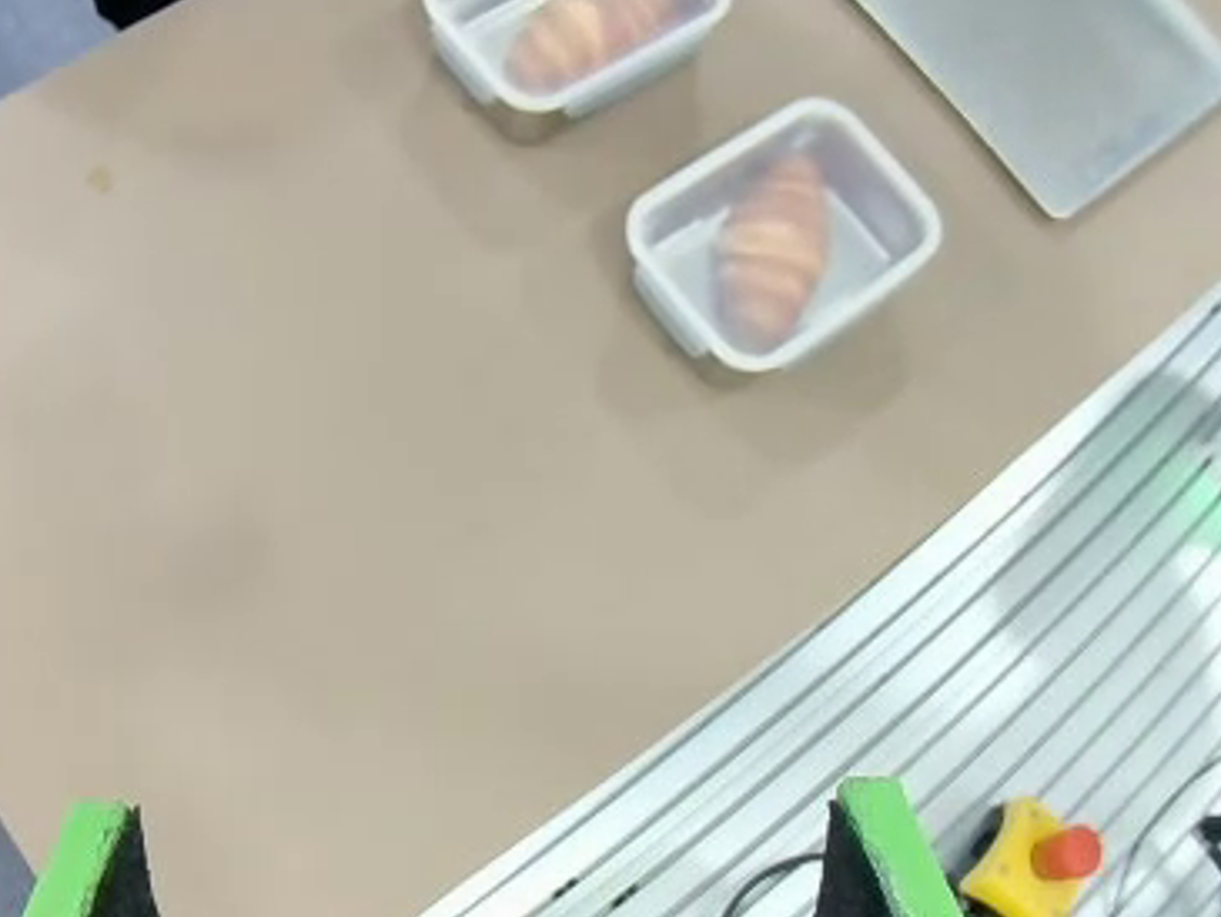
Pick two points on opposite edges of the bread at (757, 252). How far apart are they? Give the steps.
Actual size: about 7.1 cm
Edges: (717, 252), (827, 252)
Size in the image = 827 - 717 = 110 px
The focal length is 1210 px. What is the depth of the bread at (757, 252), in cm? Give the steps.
Distance = focal length * actual size / size in the image = 1210 * 7.1 / 110 = 78.1 cm
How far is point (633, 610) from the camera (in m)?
0.707
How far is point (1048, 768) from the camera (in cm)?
84.1
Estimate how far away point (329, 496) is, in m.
0.712
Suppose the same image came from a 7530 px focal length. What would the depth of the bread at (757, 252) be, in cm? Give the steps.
Distance = focal length * actual size / size in the image = 7530 * 7.1 / 110 = 486.0 cm
